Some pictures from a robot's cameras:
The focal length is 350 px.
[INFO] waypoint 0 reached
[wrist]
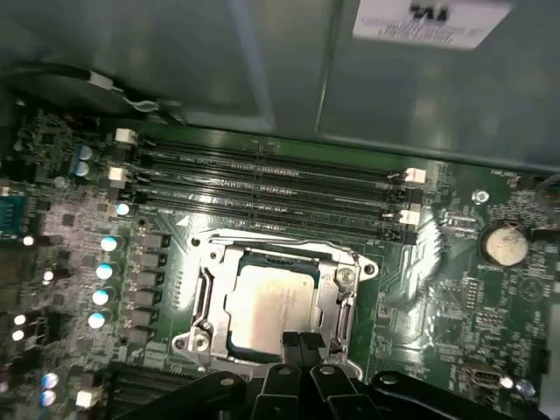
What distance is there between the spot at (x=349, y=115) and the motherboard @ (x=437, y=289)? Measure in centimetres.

10.5

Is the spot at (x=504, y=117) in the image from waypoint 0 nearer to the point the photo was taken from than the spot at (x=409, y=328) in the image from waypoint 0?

Yep.

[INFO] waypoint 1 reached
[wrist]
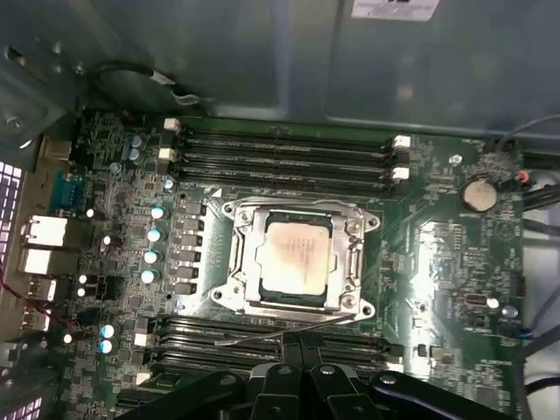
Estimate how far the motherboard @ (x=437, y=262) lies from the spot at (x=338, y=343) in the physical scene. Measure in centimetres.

8.2

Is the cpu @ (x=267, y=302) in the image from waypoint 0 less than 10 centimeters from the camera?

Nope.

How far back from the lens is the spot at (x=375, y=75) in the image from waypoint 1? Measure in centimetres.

17.8

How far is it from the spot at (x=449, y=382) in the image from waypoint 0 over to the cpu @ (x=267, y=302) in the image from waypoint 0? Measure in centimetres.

10.6

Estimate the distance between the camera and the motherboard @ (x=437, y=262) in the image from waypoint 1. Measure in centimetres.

22.4

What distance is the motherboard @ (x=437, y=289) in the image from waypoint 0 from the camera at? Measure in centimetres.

18.5

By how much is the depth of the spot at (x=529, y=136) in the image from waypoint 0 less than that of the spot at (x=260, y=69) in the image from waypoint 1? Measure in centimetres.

4.9

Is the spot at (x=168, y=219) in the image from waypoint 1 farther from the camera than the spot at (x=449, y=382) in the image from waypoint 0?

Yep.

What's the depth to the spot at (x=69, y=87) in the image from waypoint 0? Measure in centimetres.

15.8

